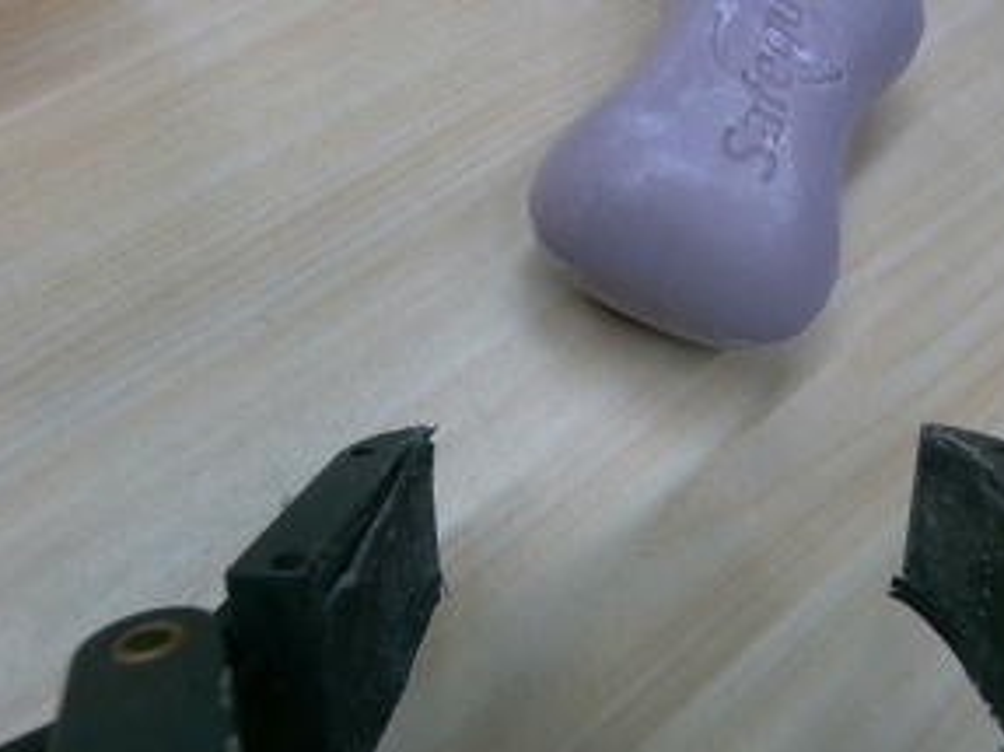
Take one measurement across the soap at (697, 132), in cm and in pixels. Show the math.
Actual size ~ 3.9 cm
Edges: (602, 99), (840, 183)
Apparent size = sqrt((840 - 602)**2 + (183 - 99)**2) = 252 px
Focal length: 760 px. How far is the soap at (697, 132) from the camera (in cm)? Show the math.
Distance = focal length * actual size / apparent size = 760 * 3.9 / 252 = 11.8 cm
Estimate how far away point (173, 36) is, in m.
0.145
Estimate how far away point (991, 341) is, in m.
0.146
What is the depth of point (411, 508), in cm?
8.6
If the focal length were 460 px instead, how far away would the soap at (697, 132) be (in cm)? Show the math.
Distance = focal length * actual size / apparent size = 460 * 3.9 / 252 = 7.1 cm
